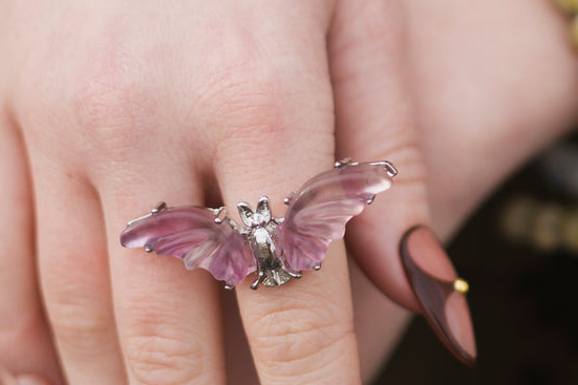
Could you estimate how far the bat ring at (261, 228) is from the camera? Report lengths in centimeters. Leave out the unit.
20.8

